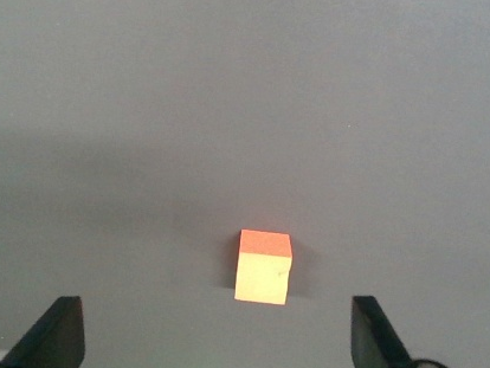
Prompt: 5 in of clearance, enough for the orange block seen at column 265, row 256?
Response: yes

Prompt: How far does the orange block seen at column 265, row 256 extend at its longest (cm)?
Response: 8.4 cm

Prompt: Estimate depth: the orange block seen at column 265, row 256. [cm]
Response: 52.1 cm

